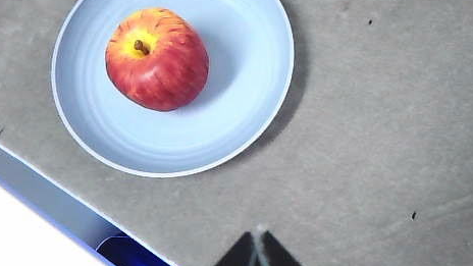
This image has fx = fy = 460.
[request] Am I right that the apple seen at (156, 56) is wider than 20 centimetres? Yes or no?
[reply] no
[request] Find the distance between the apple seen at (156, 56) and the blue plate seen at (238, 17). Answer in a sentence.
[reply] That's roughly 10.0 centimetres.
